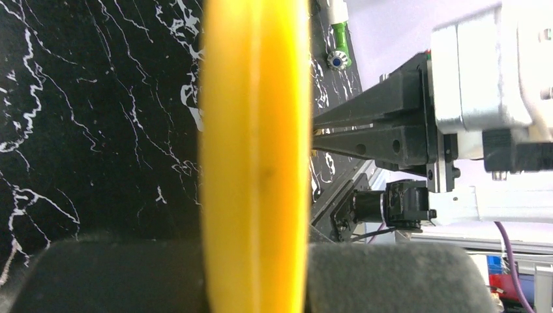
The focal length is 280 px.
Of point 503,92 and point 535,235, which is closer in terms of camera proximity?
point 503,92

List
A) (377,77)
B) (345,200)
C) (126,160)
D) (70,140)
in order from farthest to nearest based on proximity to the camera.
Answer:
(377,77) → (345,200) → (126,160) → (70,140)

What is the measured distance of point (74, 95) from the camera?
0.19 m

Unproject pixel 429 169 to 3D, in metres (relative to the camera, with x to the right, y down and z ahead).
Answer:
(0.089, 0.006, 0.157)

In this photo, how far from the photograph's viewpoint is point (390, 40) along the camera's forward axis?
0.68 meters

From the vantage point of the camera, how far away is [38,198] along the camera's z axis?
17.1 centimetres

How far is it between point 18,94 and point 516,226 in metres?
0.94

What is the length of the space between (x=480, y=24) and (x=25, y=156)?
23.2cm

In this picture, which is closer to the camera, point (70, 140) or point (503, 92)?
point (503, 92)

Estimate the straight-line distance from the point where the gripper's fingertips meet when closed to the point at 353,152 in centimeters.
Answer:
7.4

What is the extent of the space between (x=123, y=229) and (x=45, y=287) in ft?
0.66

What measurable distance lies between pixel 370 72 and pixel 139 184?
65.7 centimetres

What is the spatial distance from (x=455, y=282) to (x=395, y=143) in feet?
0.45

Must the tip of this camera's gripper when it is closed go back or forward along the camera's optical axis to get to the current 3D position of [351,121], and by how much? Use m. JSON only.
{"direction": "forward", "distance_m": 0.040}

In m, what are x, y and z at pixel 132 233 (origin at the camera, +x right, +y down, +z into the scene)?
(-0.107, 0.057, 0.215)

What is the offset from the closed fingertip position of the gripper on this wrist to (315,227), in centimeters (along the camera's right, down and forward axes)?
(7.2, 8.9, 29.4)

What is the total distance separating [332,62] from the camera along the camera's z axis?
53.4cm

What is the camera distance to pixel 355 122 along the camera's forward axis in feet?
0.63

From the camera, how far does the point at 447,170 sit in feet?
0.50

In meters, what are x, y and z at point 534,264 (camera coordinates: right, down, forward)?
(0.624, 0.249, 0.661)

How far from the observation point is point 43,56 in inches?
7.06

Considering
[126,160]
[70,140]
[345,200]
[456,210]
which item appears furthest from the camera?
[345,200]

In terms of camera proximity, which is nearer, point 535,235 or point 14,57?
point 14,57

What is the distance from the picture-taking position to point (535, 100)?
8.9cm

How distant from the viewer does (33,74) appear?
17.5cm

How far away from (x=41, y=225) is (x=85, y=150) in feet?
0.18

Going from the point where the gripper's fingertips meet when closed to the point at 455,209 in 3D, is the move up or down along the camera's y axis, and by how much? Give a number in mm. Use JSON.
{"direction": "down", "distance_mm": 59}
